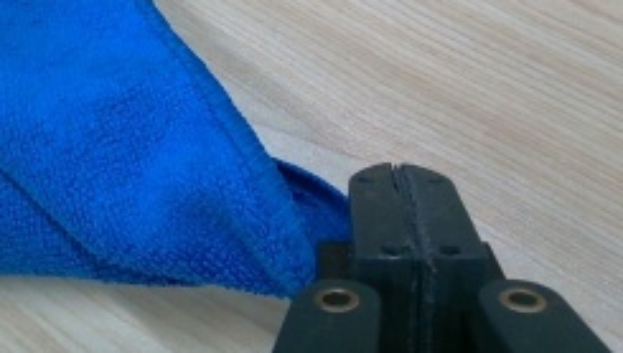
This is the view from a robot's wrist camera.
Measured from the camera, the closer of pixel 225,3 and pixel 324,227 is pixel 324,227.
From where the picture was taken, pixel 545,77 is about seventeen centimetres away.
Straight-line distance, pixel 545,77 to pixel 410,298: eleven centimetres.
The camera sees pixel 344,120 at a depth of seventeen centimetres.
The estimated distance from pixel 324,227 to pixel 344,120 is four centimetres.
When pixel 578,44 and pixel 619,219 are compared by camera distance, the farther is pixel 578,44.
